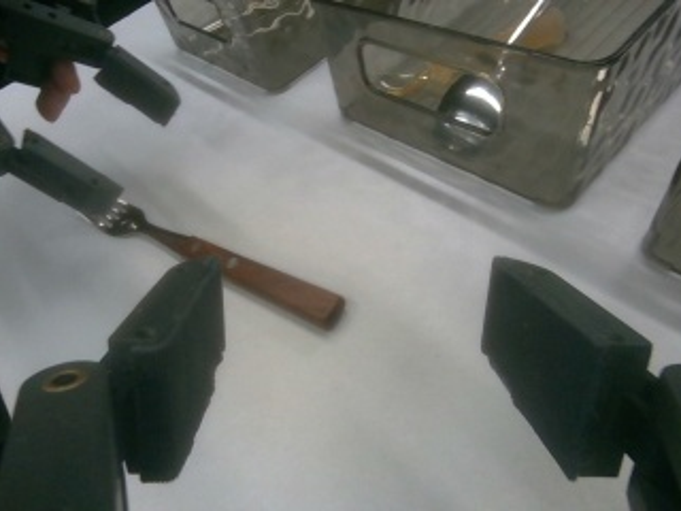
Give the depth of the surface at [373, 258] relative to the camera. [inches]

About 8.9 in

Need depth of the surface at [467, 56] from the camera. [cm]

About 19.1 cm

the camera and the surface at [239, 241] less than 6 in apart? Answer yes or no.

No

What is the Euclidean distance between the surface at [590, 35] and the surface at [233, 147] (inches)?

About 9.3 in

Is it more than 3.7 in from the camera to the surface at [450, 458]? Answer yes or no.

Yes

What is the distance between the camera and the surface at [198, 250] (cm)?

About 23.9 cm

